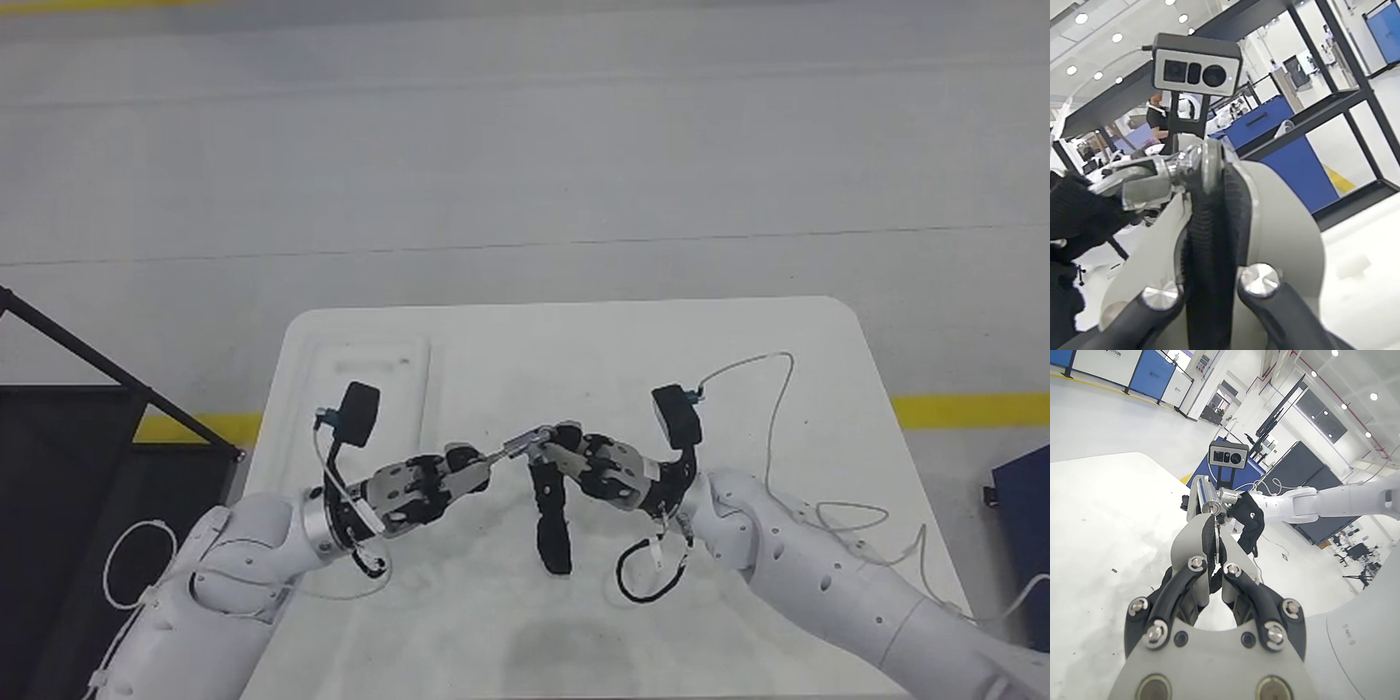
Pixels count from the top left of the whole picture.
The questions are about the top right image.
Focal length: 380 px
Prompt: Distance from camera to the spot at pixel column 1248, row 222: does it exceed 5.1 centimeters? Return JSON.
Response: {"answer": true}

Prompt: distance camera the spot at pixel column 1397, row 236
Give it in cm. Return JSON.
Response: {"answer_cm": 44.8}

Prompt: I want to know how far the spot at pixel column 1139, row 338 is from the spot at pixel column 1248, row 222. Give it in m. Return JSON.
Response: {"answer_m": 0.040}

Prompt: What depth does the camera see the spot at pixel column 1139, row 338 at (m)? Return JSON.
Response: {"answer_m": 0.076}

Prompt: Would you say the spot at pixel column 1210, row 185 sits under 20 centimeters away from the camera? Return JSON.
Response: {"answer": true}

